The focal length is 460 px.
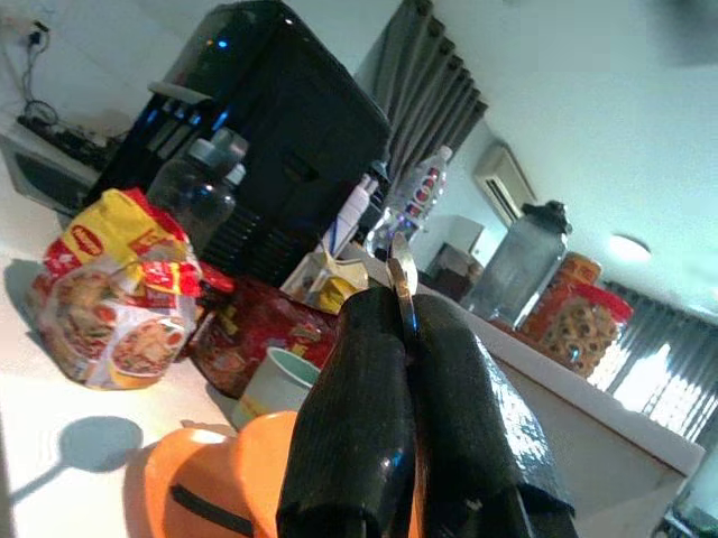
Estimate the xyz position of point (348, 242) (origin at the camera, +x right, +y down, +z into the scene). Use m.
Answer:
(-0.027, -0.051, 0.862)

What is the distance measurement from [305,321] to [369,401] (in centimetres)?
48.9

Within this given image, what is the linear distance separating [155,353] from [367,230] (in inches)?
22.74

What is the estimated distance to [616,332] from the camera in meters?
0.709

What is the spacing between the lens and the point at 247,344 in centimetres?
49.7

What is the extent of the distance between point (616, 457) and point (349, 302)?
61.0cm

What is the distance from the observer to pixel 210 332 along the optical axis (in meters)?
0.517

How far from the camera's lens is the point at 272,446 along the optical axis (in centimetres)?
33.1

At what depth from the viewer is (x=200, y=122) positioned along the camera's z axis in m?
0.598

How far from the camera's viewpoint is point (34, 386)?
1.077ft

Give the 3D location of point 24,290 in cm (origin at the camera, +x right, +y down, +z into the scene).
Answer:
(-32.4, 2.0, 43.4)

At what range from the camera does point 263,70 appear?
0.591 metres

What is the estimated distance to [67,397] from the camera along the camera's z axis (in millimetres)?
338

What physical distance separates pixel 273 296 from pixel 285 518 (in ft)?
1.536

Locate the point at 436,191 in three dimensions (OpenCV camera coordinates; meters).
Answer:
(0.147, -0.156, 0.906)

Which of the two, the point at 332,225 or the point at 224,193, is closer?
the point at 224,193

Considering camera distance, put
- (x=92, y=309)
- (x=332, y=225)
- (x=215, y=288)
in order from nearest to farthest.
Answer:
(x=92, y=309), (x=215, y=288), (x=332, y=225)

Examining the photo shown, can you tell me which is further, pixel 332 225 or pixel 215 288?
pixel 332 225

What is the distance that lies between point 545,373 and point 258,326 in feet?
1.274

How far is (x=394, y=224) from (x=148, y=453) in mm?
639

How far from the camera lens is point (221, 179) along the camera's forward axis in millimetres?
509

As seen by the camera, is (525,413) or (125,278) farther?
(125,278)

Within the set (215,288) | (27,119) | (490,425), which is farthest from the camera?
(27,119)
